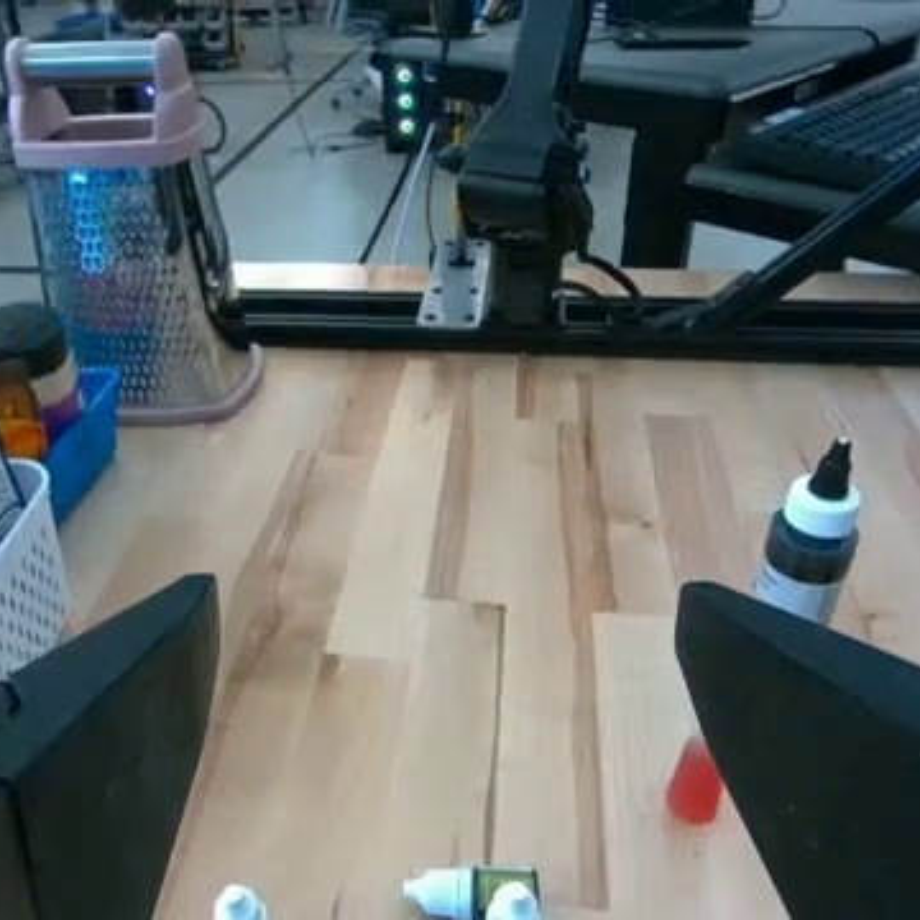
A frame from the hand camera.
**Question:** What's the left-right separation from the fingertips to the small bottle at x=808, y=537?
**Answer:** right 170 mm

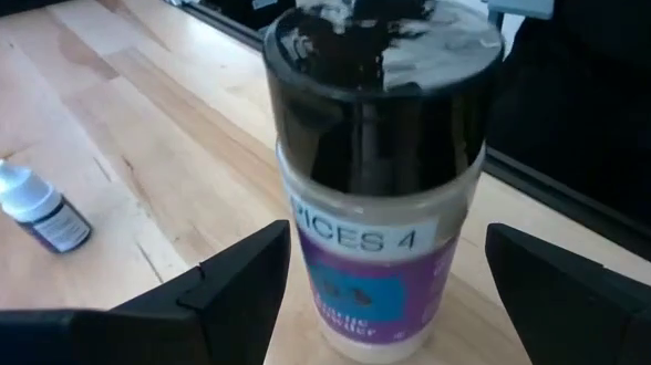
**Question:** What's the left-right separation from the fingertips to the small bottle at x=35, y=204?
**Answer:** left 140 mm

